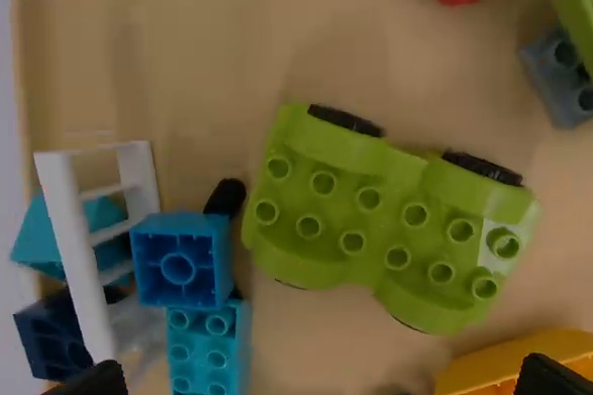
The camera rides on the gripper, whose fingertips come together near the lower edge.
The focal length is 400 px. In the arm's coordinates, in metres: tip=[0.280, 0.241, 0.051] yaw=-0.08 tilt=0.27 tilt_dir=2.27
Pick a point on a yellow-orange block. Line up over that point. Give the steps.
Yellow-orange block: pixel (504, 370)
Where the gripper would land: (346, 289)
Gap right in the image ≈ 0.063 m
Gap up in the image ≈ -0.032 m
Image right, in the arm's axes = (cos(yaw), sin(yaw)) = (cos(-0.08), sin(-0.08)) = (0.997, -0.080)
Image up, in the arm's axes = (-sin(yaw), cos(yaw)) = (0.080, 0.997)
Move = gap right × image right + gap up × image up = 0.063 × (0.997, -0.080) + (-0.032) × (0.080, 0.997) = (0.060, -0.037) m
Goal = tip + move = (0.280, 0.241) + (0.060, -0.037) = (0.340, 0.204) m
Length of the move = √(0.060² + (-0.037)²) = 0.070 m
Lined up to begin with (within 0.02 m)? 0.070 ≥ 0.02, so no
